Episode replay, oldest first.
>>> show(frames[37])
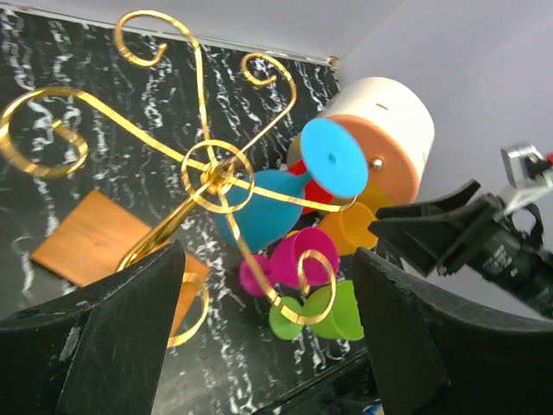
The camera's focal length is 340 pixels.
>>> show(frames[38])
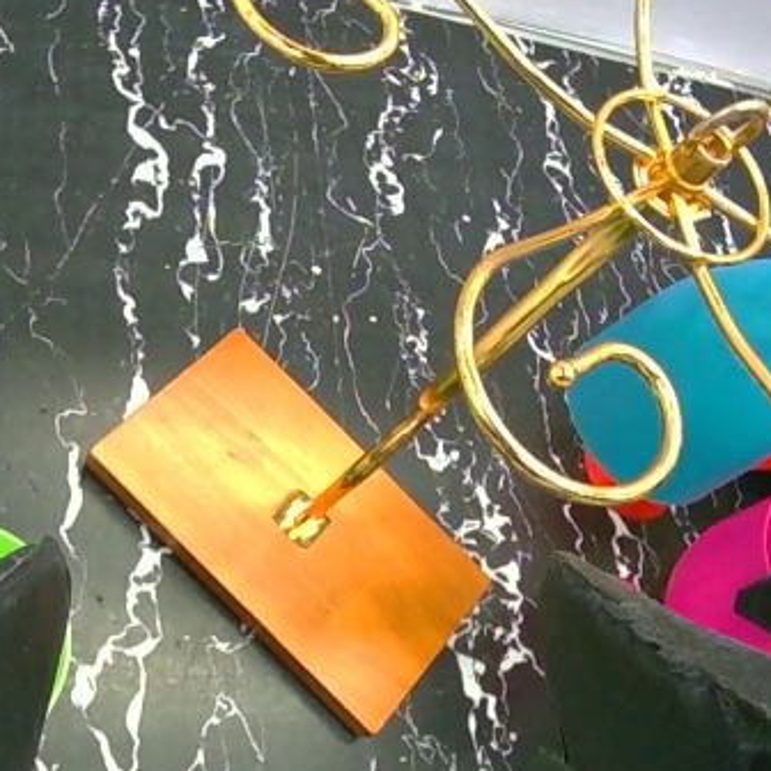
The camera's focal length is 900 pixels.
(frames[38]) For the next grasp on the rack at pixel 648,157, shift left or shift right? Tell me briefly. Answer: Right, that's it.
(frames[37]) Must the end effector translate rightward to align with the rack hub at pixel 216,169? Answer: no
